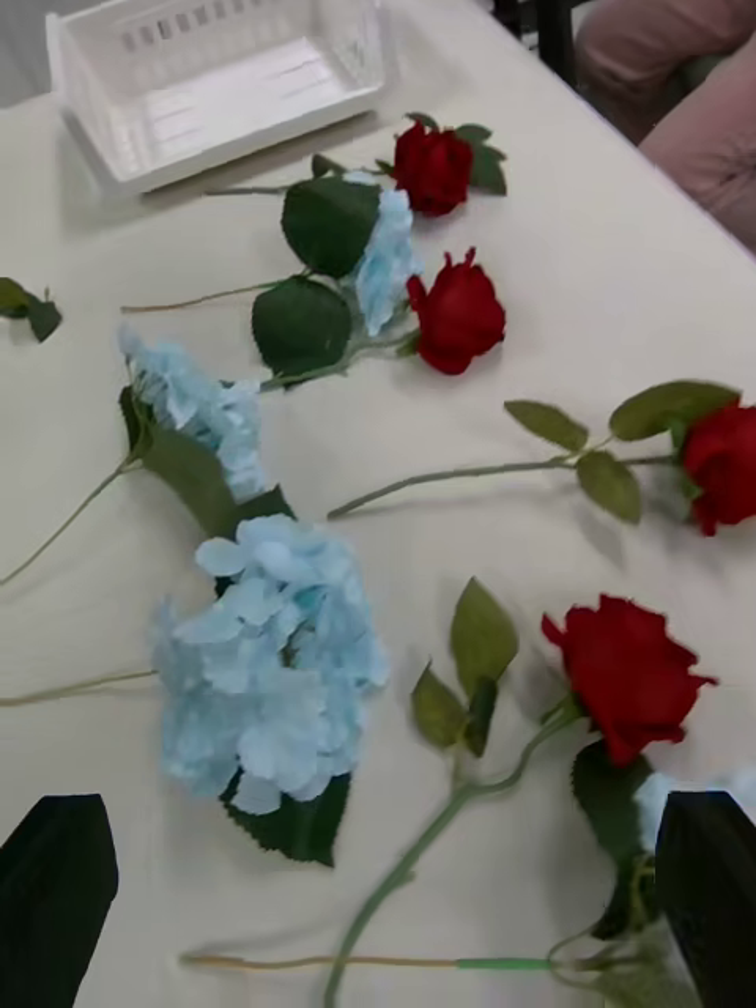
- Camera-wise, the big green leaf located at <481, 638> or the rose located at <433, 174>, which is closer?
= big green leaf
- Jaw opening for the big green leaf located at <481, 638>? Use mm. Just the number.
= 39
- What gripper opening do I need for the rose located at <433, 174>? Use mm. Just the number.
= 76
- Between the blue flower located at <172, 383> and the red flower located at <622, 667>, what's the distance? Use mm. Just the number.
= 336
